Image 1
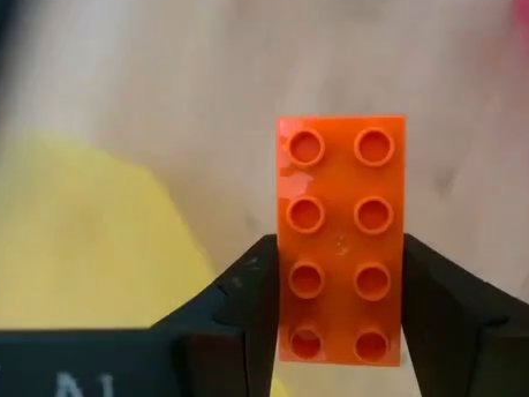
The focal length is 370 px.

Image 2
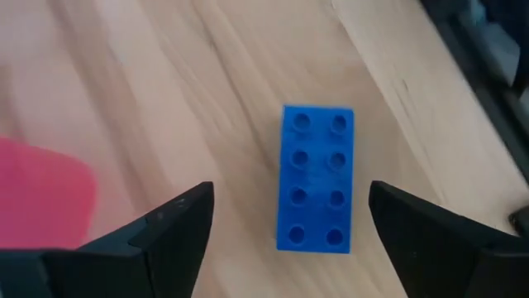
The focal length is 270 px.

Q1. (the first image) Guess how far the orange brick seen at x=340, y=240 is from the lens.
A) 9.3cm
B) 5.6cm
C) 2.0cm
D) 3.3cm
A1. A

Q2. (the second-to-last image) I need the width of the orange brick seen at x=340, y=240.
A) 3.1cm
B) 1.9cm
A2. A

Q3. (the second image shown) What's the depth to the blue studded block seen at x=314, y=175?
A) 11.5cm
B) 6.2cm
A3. A

